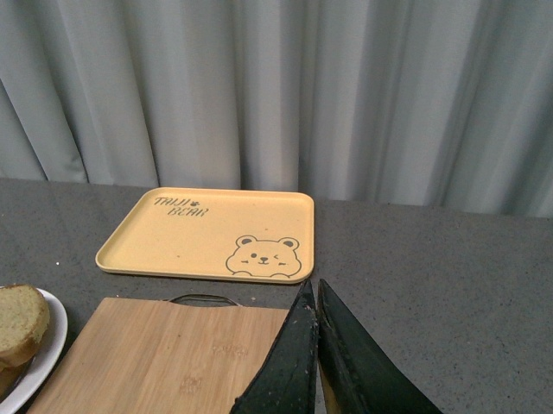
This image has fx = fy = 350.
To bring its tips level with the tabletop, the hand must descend 25.9 centimetres.
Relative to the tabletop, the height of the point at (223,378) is 2.1 centimetres.
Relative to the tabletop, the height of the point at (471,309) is 0.0 centimetres.
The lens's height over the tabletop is 33.2 centimetres.
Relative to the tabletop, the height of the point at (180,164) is 5.7 centimetres.
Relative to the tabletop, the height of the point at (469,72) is 23.1 centimetres.
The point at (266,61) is 24.4 centimetres above the tabletop.
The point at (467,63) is 24.5 centimetres above the tabletop.
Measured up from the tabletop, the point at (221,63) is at 24.0 centimetres.
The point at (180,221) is 0.0 centimetres above the tabletop.
